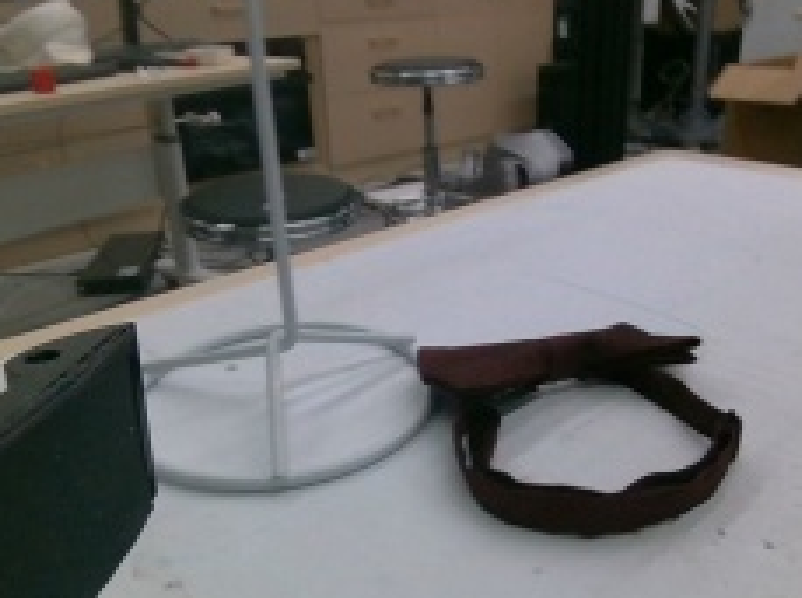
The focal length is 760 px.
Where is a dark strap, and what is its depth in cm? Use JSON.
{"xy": [488, 375], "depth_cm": 30.6}
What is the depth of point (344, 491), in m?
0.27
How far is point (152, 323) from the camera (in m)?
0.41
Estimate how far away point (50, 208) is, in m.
1.80
